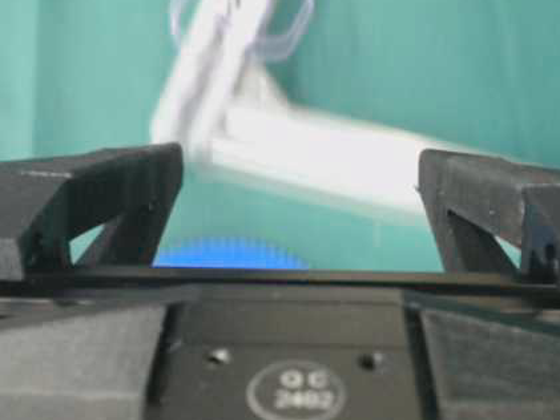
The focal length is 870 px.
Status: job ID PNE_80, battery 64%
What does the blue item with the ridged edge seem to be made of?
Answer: Plastic
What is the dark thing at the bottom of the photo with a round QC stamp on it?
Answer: A gripper
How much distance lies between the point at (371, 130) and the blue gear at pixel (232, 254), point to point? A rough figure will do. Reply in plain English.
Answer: Between the point at (371, 130) and the blue gear at pixel (232, 254), the distance is 3 inches.
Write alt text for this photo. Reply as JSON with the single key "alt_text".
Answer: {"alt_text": "Close view past a dark gripper toward blurry white pieces and a blue ridged object on a green surface."}
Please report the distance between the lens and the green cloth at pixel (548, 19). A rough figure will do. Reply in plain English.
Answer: The range from the camera to the green cloth at pixel (548, 19) is 16 inches.
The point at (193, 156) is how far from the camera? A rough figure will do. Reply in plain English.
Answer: The distance from the camera to the point at (193, 156) is 15 inches.
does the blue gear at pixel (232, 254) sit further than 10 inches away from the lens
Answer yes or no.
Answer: Yes.
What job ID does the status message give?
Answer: The job ID is PNE_80.
